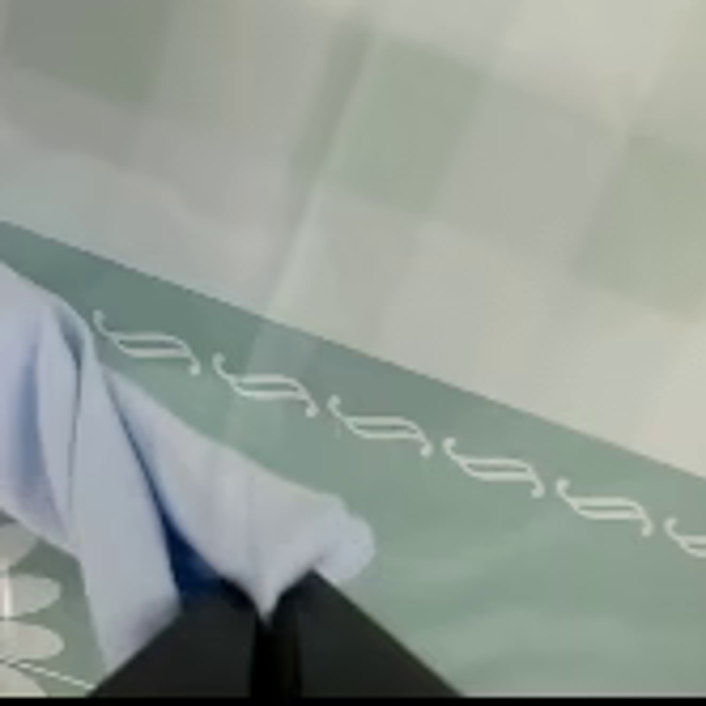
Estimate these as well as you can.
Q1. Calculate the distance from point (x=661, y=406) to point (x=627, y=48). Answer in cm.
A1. 10.1

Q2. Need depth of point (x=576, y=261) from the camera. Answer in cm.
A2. 27.8

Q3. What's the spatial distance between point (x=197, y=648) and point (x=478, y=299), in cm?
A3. 16.1

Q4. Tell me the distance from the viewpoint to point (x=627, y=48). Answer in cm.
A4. 26.1

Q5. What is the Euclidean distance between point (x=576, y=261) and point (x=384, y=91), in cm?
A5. 7.1

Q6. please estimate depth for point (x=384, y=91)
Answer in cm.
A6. 25.9

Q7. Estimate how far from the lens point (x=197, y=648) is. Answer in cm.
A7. 14.1

